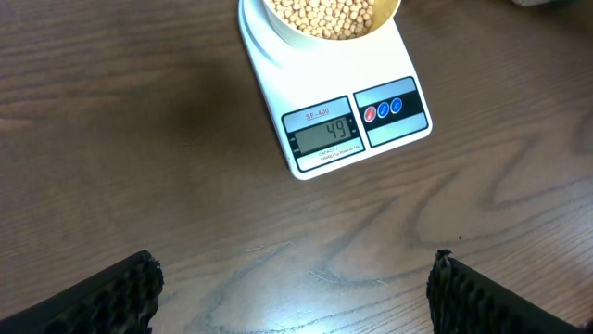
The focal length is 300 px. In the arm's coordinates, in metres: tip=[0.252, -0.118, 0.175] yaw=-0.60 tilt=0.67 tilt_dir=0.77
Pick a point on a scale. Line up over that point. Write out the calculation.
Scale: pixel (279, 78)
Where the gripper would land: (265, 243)
Gap right in the picture ~ 0.006 m
Gap up in the picture ~ 0.147 m
Picture right, in the arm's axes = (cos(yaw), sin(yaw)) = (cos(-0.60), sin(-0.60)) = (0.825, -0.565)
Picture up, in the arm's axes = (-sin(yaw), cos(yaw)) = (0.565, 0.825)
Move = gap right * picture right + gap up * picture up = 0.006 * (0.825, -0.565) + 0.147 * (0.565, 0.825) = (0.088, 0.118) m
New position = tip + move = (0.252, -0.118) + (0.088, 0.118) = (0.340, 0.000) m
Distance to move = sqrt(0.088**2 + 0.118**2) = 0.147 m
Lined up already (within 0.02 m)? 0.147 >= 0.02, so no
